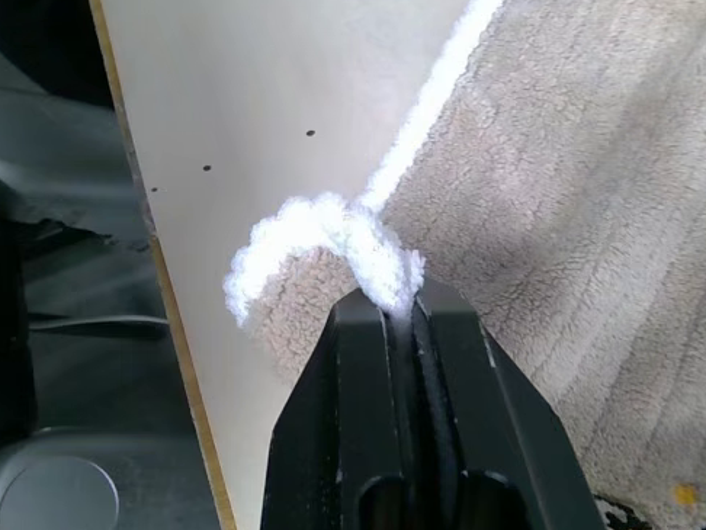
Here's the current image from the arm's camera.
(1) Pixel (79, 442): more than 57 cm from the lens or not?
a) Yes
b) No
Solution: b
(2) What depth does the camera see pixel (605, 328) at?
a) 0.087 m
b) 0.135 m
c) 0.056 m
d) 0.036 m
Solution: b
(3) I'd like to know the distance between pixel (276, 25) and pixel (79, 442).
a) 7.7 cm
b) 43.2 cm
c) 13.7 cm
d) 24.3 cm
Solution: d
